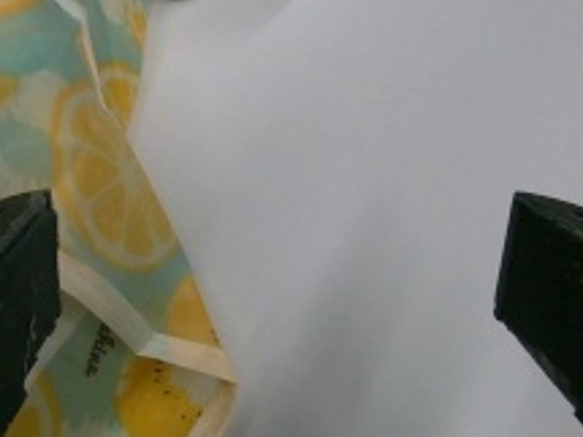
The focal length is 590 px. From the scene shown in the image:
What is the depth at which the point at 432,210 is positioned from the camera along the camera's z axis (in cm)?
18.6

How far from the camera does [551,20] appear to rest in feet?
0.788

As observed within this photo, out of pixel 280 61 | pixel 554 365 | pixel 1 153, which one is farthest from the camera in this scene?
pixel 280 61

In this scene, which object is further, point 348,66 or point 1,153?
point 348,66

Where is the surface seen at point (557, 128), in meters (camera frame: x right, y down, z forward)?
(0.090, -0.031, 0.210)

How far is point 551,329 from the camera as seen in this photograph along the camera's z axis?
90 millimetres

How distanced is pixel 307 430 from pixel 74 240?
7.3cm

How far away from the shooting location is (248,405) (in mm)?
147

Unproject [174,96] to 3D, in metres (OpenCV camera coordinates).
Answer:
(-0.040, -0.042, 0.196)

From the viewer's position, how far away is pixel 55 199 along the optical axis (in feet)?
0.393

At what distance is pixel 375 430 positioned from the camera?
0.149 meters

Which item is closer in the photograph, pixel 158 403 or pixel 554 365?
pixel 554 365

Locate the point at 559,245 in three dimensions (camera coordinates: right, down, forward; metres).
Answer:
(0.038, 0.004, 0.088)

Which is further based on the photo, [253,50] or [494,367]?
[253,50]

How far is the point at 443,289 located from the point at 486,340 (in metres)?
0.017

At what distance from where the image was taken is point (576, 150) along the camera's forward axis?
8.10 inches

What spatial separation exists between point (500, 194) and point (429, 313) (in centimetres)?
5.0

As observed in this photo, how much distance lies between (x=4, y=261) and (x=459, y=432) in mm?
121

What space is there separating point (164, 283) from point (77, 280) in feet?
0.103

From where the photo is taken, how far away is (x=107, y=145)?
0.451 feet

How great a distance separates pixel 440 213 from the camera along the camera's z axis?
18.5 centimetres

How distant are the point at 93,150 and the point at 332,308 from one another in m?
0.077

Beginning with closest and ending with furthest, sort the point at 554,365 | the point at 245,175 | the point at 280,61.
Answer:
the point at 554,365, the point at 245,175, the point at 280,61
